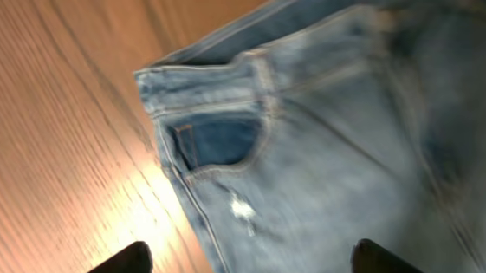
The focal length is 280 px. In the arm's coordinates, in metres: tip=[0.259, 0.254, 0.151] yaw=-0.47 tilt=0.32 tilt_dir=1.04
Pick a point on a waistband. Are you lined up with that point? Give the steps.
Waistband: pixel (190, 81)
Going straight down, the gripper lands at: (248, 169)
Gap right in the picture ≈ -0.050 m
Gap up in the picture ≈ 0.077 m
Picture right, in the arm's axes = (cos(yaw), sin(yaw)) = (cos(-0.47), sin(-0.47)) = (0.892, -0.453)
Picture up, in the arm's axes = (-sin(yaw), cos(yaw)) = (0.453, 0.892)
Move = gap right × picture right + gap up × picture up = -0.050 × (0.892, -0.453) + 0.077 × (0.453, 0.892) = (-0.010, 0.091) m
New position = tip + move = (0.259, 0.254) + (-0.010, 0.091) = (0.249, 0.345) m
Distance to move = √((-0.010)² + 0.091²) = 0.092 m
Lined up (within 0.02 m)? 0.092 ≥ 0.02, so no
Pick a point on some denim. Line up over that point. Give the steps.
Denim: pixel (338, 113)
Going straight down, the gripper lands at: (248, 169)
Gap right in the picture ≈ 0.077 m
Gap up in the picture ≈ 0.051 m
Picture right, in the arm's axes = (cos(yaw), sin(yaw)) = (cos(-0.47), sin(-0.47)) = (0.892, -0.453)
Picture up, in the arm's axes = (-sin(yaw), cos(yaw)) = (0.453, 0.892)
Move = gap right × picture right + gap up × picture up = 0.077 × (0.892, -0.453) + 0.051 × (0.453, 0.892) = (0.092, 0.011) m
New position = tip + move = (0.259, 0.254) + (0.092, 0.011) = (0.351, 0.265) m
Distance to move = √(0.092² + 0.011²) = 0.093 m
Lined up already (within 0.02 m)? 0.093 ≥ 0.02, so no
